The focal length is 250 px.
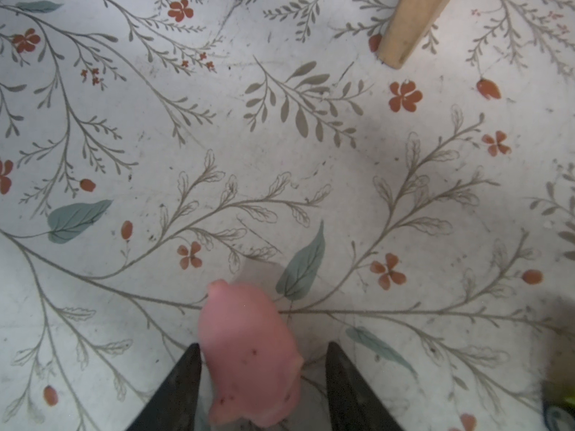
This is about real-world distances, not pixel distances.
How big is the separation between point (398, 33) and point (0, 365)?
222 mm

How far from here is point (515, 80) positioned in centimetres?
13.1

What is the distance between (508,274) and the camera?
11.2 centimetres

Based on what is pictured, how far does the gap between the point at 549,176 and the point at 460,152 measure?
0.04m

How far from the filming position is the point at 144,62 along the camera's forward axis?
126mm

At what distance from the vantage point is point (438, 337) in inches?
4.19

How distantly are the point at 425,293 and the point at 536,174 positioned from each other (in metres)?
0.07

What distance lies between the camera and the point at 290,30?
5.21 inches

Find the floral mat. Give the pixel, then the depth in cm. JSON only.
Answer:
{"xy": [101, 110], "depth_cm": 12.0}

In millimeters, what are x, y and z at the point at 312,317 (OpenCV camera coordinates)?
(10, 40, 106)

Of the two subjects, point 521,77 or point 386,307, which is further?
point 521,77

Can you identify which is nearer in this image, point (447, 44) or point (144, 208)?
point (144, 208)

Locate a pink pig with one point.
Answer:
(245, 328)

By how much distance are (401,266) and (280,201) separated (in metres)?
0.06

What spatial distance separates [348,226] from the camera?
114mm

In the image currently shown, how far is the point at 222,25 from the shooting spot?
0.433ft

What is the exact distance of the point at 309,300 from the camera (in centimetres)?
10.7

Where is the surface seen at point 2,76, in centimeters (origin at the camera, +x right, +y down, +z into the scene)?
(-15.9, -7.3, 12.2)

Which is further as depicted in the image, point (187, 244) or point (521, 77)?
point (521, 77)
